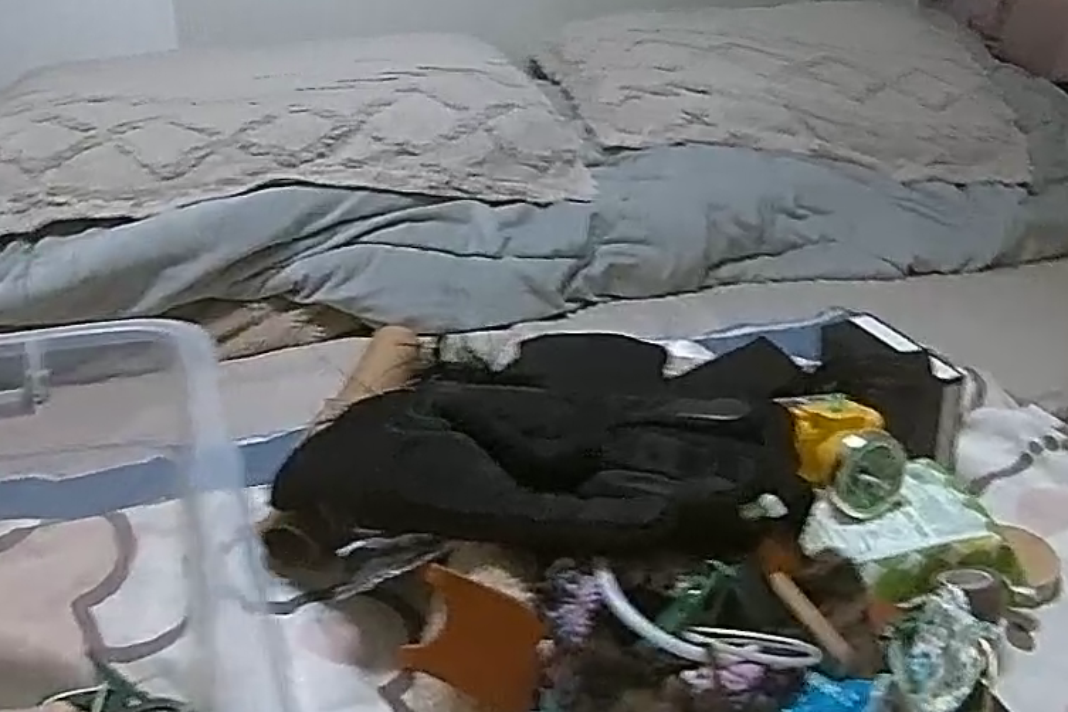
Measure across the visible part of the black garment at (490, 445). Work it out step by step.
Real size ~ 25.9 cm
Edges: (299, 445), (793, 445)
Size in the image = 793 - 299 = 494 px
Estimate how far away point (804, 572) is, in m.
0.39
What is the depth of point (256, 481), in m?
0.60
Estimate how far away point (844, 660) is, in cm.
33.2
